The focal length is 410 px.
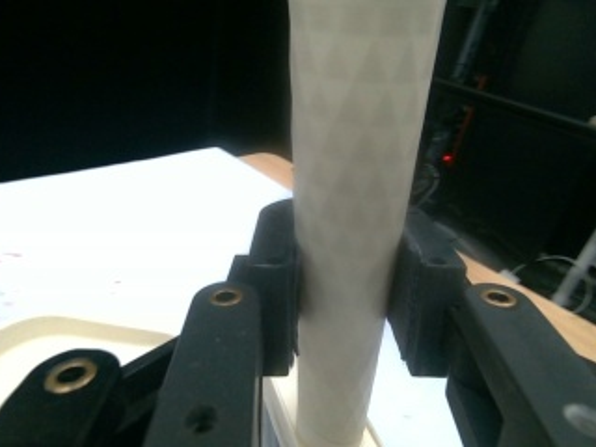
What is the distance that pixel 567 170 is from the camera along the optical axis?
140.6 cm

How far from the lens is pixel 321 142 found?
0.071 m

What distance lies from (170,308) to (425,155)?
5.465 feet

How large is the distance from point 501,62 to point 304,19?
1.909 meters

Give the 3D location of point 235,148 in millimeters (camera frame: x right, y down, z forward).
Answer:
(-220, -268, 1445)

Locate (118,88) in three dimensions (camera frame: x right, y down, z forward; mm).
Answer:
(-454, -342, 1030)

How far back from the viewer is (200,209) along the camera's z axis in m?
0.406

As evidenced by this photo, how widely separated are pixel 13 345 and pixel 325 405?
0.702ft

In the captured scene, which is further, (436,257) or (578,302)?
(578,302)

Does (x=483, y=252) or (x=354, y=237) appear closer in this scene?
(x=354, y=237)

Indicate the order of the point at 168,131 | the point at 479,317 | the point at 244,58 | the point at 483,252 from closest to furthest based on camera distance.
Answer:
1. the point at 479,317
2. the point at 168,131
3. the point at 244,58
4. the point at 483,252

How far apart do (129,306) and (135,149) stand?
3.149ft

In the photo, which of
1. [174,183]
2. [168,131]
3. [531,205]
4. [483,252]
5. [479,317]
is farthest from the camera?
[483,252]

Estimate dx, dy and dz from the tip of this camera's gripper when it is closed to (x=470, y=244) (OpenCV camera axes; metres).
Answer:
(0.760, 0.089, 1.678)

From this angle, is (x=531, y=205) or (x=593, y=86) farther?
(x=531, y=205)

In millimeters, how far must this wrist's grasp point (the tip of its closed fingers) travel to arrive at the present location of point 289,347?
38

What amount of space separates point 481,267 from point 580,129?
642 mm

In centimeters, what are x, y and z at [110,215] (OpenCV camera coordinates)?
(-17.0, -0.8, 37.1)

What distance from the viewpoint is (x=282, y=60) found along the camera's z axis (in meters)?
1.425

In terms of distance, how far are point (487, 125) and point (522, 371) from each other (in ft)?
6.025

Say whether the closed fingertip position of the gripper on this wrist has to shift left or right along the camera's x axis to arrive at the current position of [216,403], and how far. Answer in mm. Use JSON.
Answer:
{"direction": "left", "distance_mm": 21}

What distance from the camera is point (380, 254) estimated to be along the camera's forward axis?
0.268ft

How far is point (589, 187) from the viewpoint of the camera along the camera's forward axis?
1348mm

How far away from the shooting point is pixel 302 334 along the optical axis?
0.098 m

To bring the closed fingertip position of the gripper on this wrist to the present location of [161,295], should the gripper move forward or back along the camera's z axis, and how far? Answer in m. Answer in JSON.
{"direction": "forward", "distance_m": 0.182}

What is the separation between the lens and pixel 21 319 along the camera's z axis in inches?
9.43

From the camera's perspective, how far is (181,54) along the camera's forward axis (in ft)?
3.723
